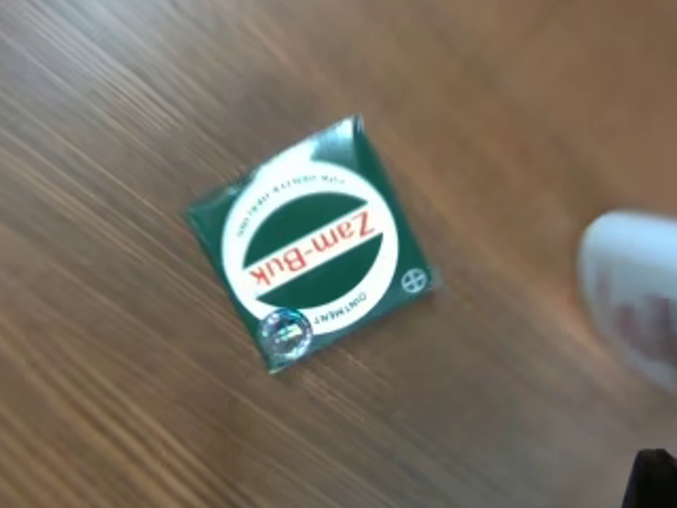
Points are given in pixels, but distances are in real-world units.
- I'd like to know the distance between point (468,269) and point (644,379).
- ~8.3 cm
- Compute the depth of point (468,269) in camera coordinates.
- ~25.7 cm
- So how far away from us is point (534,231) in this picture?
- ~25.9 cm
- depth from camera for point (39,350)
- ~24.1 cm
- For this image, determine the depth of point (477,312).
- ~26.0 cm
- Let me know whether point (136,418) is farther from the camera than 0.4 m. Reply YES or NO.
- NO
